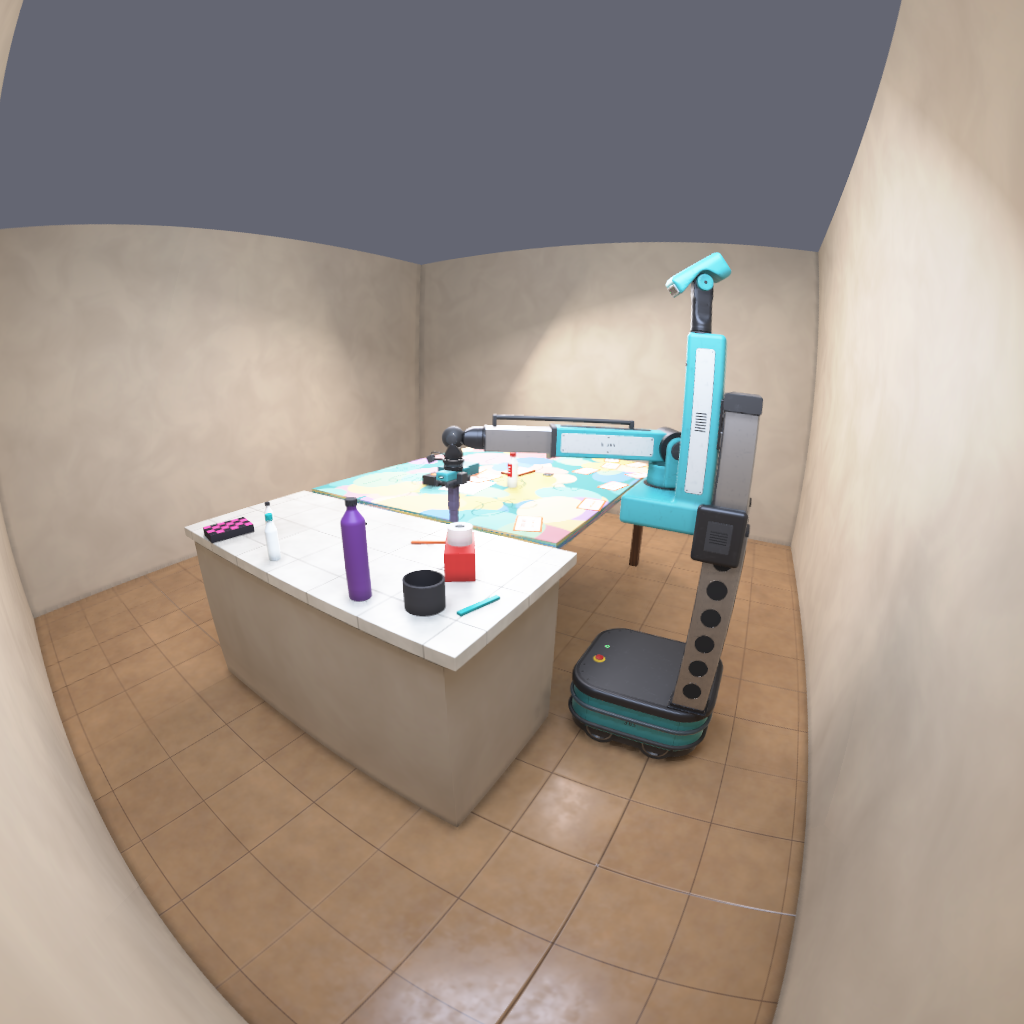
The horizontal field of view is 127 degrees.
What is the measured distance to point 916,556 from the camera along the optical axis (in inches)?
35.52

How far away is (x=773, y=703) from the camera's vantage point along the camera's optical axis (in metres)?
1.75

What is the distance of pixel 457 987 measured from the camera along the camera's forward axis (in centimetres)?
70.2

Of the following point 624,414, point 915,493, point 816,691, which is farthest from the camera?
point 624,414

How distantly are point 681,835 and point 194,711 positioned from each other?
198.7cm

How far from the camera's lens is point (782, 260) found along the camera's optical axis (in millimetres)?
3013

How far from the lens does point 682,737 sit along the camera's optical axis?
1440 mm

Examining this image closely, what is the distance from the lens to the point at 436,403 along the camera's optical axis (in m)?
5.13

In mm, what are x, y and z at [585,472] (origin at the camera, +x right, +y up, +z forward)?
(441, 237, 2741)

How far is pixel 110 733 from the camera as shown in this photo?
4.228 ft

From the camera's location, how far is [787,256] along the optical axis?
2980mm

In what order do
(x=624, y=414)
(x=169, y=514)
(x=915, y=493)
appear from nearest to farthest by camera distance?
(x=915, y=493) → (x=169, y=514) → (x=624, y=414)

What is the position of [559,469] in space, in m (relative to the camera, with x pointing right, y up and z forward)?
(0.291, 0.260, 2.810)

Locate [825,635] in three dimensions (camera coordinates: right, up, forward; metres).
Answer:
(1.447, -0.570, 1.740)

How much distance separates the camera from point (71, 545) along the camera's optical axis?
2151 millimetres

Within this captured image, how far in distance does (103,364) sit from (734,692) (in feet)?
13.96

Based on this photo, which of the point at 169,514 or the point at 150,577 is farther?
the point at 169,514

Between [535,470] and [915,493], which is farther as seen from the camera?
[535,470]

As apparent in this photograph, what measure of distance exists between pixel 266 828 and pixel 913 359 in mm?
2552

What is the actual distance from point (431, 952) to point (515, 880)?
0.34 m

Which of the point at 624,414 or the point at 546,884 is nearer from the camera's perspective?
the point at 546,884

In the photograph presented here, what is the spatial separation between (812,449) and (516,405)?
2857 mm

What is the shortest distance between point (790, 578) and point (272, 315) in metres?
4.67
